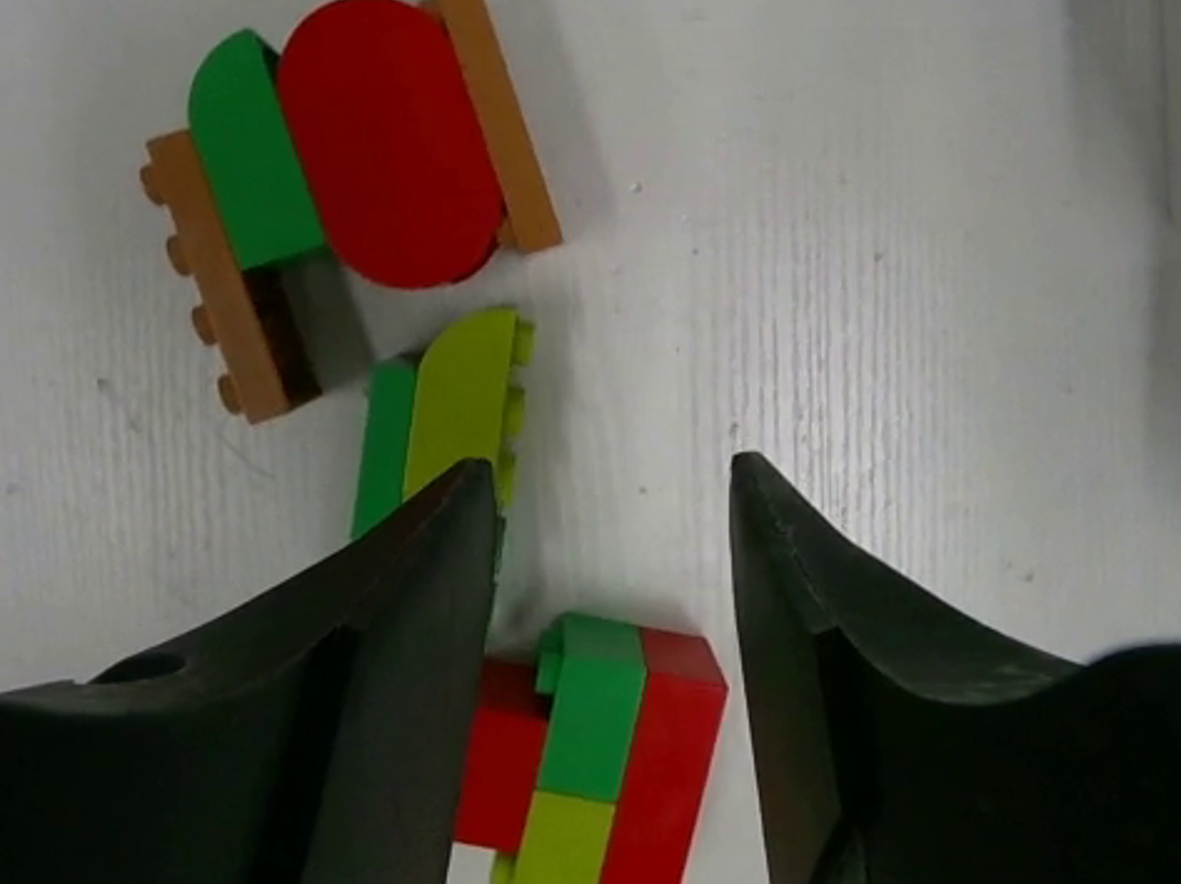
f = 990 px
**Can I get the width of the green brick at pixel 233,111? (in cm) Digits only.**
1.9

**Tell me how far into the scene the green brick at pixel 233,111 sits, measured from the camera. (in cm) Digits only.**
20.6

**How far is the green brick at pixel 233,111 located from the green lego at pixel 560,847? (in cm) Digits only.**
17.8

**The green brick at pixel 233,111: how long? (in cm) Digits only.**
4.7

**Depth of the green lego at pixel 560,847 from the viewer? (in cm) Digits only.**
22.5

